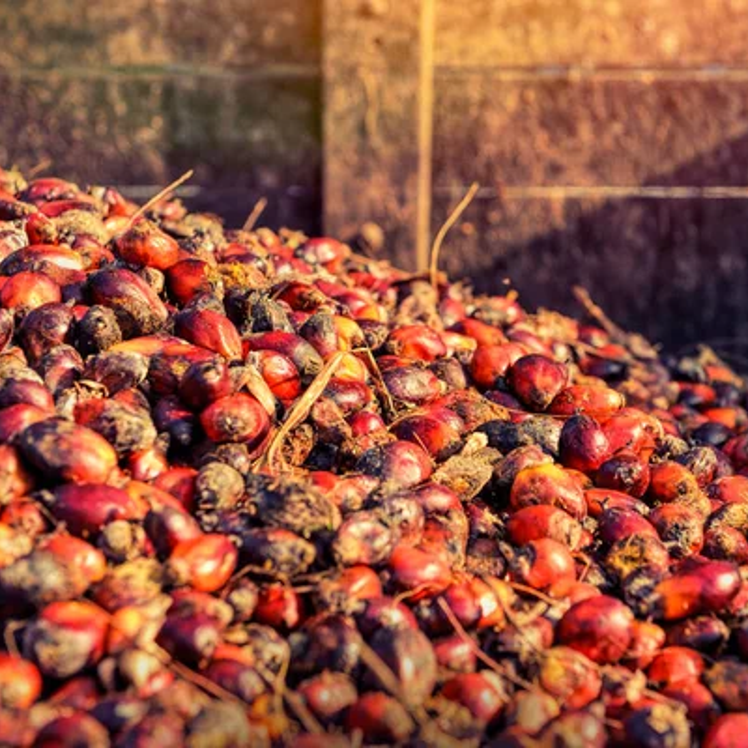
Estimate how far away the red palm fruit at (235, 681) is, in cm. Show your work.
Opposite edges: (211, 661), (263, 694)
Real span ≈ 2.5 cm
Span in pixels = √((263 − 211)² + (694 − 661)²) = 62 px
Focal length ≈ 1940 px
Depth = focal length × real span ÷ span in pixels = 1940 × 2.5 ÷ 62 = 78.2 cm
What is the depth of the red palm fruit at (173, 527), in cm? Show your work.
Opposite edges: (155, 503), (182, 544)
Real span ≈ 2.0 cm
Span in pixels = √((182 − 155)² + (544 − 503)²) = 49 px
Depth = focal length × real span ÷ span in pixels = 1940 × 2.0 ÷ 49 = 79.2 cm
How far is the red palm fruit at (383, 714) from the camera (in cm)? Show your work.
Opposite edges: (344, 720), (413, 720)
Real span ≈ 2.7 cm
Span in pixels = 413 − 344 = 69 px
Depth = focal length × real span ÷ span in pixels = 1940 × 2.7 ÷ 69 = 75.9 cm
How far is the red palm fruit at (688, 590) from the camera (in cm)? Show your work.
Opposite edges: (633, 606), (742, 581)
Real span ≈ 4.9 cm
Span in pixels = √((742 − 633)² + (606 − 581)²) = 112 px
Depth = focal length × real span ÷ span in pixels = 1940 × 4.9 ÷ 112 = 84.9 cm
